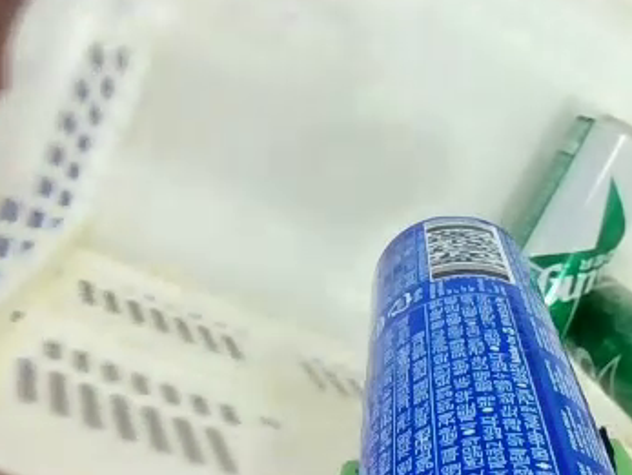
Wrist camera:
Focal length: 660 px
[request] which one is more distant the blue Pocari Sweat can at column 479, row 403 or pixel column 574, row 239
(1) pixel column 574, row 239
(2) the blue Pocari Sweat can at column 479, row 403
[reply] (1)
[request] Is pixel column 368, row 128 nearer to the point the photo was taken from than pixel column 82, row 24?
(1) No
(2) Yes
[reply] (1)
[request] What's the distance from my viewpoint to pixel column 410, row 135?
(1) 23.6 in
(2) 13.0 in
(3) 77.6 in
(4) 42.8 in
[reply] (2)
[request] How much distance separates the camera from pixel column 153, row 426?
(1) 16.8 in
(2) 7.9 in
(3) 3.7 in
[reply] (2)
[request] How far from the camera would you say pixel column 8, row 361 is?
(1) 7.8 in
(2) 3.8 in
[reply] (1)
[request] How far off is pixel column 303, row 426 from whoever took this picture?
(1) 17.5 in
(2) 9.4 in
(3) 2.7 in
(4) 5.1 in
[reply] (2)
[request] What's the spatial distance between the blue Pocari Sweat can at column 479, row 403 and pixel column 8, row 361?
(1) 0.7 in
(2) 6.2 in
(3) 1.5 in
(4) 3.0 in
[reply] (2)
